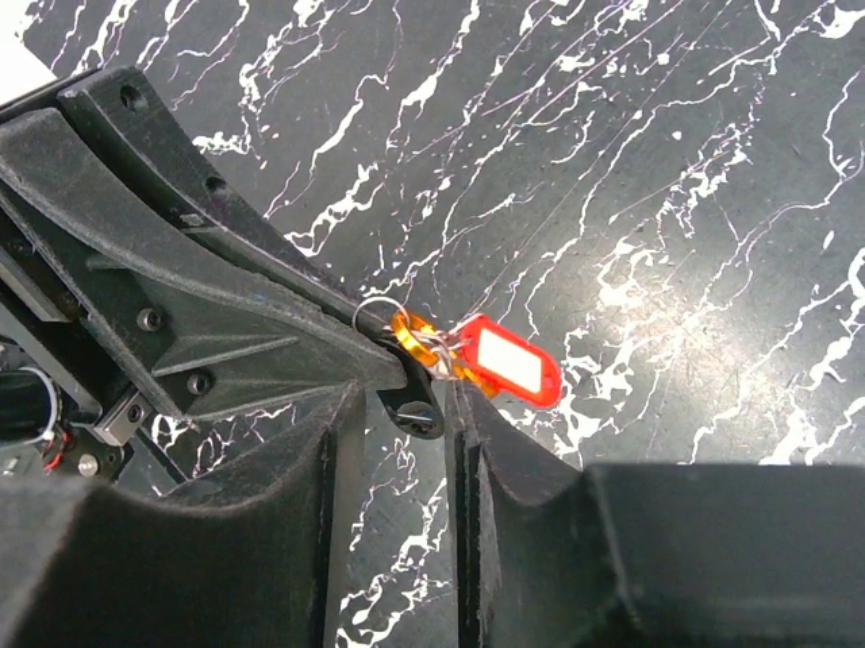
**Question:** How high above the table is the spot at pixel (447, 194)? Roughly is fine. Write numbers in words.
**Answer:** Zero centimetres.

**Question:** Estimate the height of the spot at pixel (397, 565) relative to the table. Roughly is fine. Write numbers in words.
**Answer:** Zero centimetres.

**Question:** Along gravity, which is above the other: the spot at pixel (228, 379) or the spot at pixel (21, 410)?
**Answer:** The spot at pixel (228, 379).

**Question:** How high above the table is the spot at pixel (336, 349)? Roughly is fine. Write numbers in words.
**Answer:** Twenty centimetres.

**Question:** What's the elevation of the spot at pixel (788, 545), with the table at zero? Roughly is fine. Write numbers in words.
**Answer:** Thirty centimetres.

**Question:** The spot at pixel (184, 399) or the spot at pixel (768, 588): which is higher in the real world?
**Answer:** The spot at pixel (768, 588).

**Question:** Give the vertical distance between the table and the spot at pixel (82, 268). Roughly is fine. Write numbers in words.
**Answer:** Twenty-four centimetres.

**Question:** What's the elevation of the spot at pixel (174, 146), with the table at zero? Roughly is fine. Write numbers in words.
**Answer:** Twenty-two centimetres.

